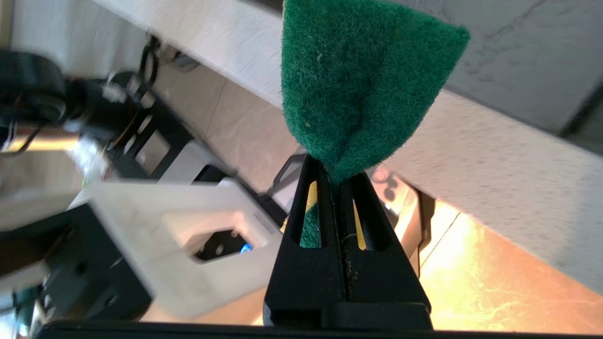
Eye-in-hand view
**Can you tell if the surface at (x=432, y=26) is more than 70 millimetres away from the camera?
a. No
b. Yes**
b

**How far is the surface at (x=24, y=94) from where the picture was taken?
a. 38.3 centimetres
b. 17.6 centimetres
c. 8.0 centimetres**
a

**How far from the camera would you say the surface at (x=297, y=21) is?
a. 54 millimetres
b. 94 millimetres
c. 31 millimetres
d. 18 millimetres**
b

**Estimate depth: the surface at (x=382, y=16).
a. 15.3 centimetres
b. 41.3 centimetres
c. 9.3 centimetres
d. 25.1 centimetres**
c

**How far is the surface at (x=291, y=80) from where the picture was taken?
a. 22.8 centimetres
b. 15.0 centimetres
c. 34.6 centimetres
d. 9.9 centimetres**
d

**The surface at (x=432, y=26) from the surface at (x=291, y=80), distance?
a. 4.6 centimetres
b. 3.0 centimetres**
a

